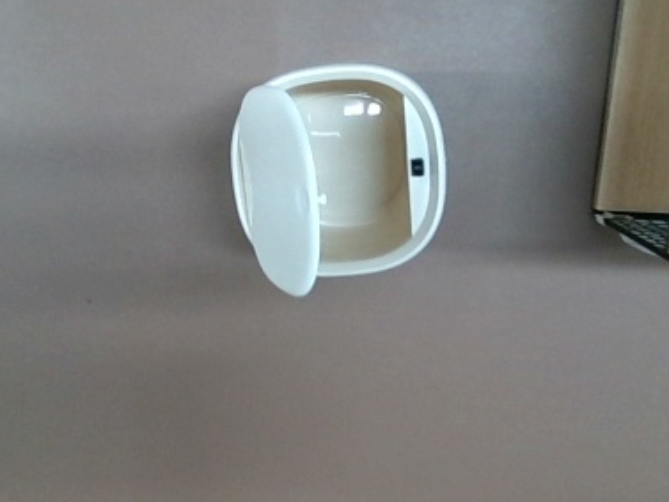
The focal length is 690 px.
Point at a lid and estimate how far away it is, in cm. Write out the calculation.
Position in the image: (275, 160)
Edge pixels: (266, 87), (286, 292)
Apparent size = sqrt((286 - 266)**2 + (292 - 87)**2) = 206 px
Physical size ~ 12.4 cm
Depth = focal length * physical size / apparent size = 690 * 12.4 / 206 = 41.5 cm
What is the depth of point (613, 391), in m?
0.587
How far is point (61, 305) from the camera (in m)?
0.611
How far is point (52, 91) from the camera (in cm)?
56.4
